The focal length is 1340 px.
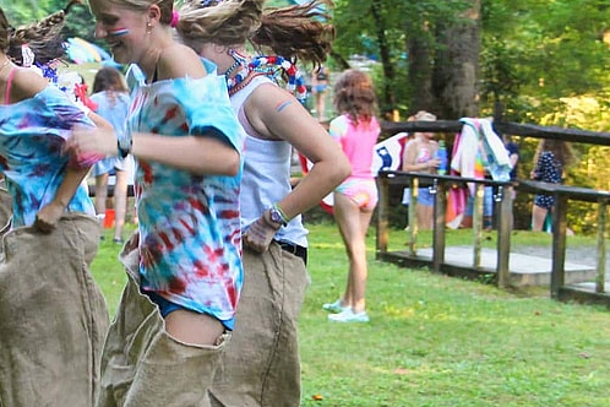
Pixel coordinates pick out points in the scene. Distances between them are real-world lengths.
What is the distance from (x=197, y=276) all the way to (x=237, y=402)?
0.93 m

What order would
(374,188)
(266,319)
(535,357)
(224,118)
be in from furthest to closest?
(374,188), (535,357), (266,319), (224,118)

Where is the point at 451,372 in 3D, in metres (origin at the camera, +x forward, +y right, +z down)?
(8.65, 0.95, 1.09)

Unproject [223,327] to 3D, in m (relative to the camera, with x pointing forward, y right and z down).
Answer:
(4.03, -0.24, 0.37)

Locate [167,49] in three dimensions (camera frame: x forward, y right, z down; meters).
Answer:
(3.99, -0.40, -0.45)

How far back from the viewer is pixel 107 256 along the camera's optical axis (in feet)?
44.1

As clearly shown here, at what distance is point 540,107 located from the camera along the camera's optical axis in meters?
22.9

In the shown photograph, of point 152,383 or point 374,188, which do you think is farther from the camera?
point 374,188

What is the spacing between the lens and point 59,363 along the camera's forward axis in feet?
17.3

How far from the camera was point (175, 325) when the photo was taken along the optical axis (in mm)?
3950

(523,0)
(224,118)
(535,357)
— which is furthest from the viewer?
(523,0)

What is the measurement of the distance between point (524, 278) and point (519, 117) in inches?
397

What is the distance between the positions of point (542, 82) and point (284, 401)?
1899 cm

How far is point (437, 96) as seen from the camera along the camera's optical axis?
20.0 m

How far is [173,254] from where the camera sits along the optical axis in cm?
395

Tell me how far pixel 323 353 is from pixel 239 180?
5.13 m

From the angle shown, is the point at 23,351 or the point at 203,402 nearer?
the point at 203,402

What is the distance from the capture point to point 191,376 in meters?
3.97

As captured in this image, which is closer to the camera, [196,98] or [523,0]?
[196,98]

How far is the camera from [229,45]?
4.82m

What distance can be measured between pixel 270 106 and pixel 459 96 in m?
15.3

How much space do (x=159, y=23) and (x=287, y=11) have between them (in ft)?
3.80

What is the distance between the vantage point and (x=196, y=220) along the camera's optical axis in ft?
13.0
